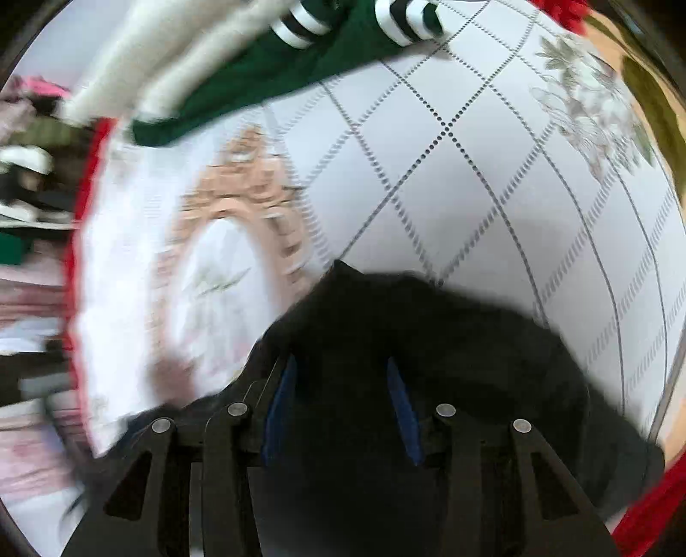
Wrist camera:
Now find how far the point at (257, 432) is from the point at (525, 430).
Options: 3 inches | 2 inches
3 inches
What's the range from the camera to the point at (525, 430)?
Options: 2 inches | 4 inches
2 inches
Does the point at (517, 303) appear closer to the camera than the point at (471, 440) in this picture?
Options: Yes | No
No
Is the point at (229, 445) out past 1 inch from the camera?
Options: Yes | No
Yes
